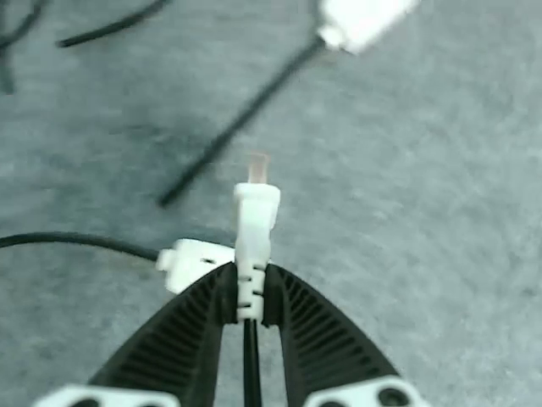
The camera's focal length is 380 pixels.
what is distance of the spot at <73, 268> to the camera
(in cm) 20.7
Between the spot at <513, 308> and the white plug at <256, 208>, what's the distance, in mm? 159
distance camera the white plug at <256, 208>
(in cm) 13.2
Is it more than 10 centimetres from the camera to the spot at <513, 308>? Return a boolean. True
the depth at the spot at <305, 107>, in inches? 8.3
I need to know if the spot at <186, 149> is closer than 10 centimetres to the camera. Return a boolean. False
